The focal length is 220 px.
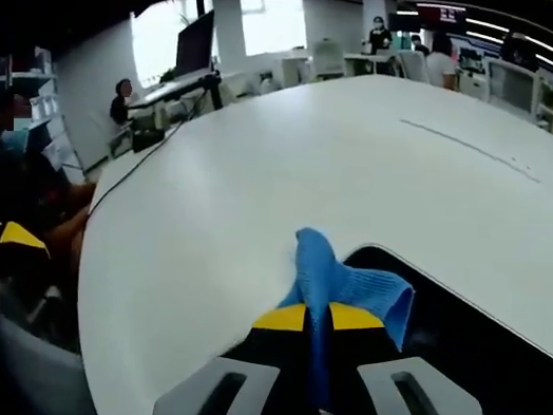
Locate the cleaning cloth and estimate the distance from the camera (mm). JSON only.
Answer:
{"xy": [341, 283], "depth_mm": 116}

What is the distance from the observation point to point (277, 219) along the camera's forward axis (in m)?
0.202

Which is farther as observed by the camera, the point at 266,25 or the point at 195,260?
the point at 266,25

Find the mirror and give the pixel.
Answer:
(462, 370)

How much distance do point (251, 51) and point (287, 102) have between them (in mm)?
4788

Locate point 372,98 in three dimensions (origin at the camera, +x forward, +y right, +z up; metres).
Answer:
(0.504, 0.246, 0.292)

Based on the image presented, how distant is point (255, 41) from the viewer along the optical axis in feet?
13.002

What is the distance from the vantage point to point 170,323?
0.136m

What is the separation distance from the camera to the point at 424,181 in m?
0.208

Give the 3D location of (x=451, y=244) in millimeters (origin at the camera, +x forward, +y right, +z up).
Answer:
(140, 141, -31)

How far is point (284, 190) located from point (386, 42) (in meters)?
4.659

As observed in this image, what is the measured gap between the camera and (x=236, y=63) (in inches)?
160.85

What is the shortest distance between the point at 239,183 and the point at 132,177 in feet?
0.801

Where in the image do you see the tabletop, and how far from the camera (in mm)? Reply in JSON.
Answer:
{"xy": [304, 169], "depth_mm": 260}

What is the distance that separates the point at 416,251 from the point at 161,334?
0.664 feet

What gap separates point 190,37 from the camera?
64.1 cm

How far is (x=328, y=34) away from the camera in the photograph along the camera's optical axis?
4391 mm

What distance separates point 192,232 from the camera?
0.207 meters

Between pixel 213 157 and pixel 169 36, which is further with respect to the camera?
pixel 169 36

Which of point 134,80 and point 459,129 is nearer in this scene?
point 459,129
